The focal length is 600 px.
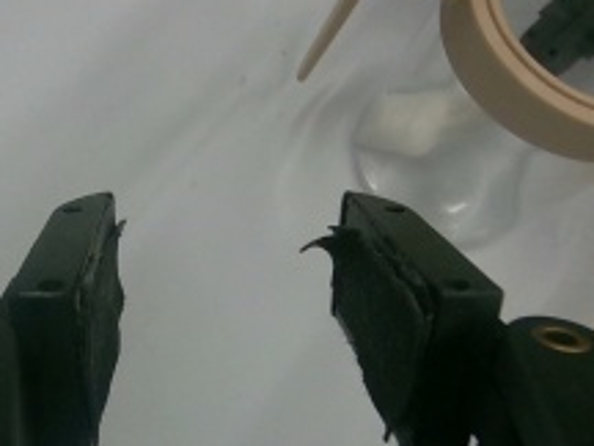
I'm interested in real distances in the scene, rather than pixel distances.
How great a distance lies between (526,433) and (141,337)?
164 millimetres

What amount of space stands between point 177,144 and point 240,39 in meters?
0.063

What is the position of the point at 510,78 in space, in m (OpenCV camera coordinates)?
(0.054, -0.037, 0.170)

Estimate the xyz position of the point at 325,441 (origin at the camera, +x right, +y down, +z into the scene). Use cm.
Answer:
(1.0, 7.8, 21.6)

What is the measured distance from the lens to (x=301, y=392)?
0.723 feet

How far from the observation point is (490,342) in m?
0.083

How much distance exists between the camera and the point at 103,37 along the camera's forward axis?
10.12 inches

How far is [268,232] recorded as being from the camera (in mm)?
242

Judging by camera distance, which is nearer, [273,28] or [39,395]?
[39,395]

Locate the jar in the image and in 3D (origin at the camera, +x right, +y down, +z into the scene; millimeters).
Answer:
(485,155), at (81, -29, 285)

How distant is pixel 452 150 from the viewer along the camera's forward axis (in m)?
0.281

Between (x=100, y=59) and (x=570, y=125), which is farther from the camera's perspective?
(x=100, y=59)

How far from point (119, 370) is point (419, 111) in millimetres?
173

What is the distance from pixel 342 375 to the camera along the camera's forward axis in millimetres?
227

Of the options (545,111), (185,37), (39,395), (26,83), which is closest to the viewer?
(39,395)

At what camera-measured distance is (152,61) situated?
0.259 meters

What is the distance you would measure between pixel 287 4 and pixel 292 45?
24 millimetres

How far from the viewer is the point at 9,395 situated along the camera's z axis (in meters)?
0.060
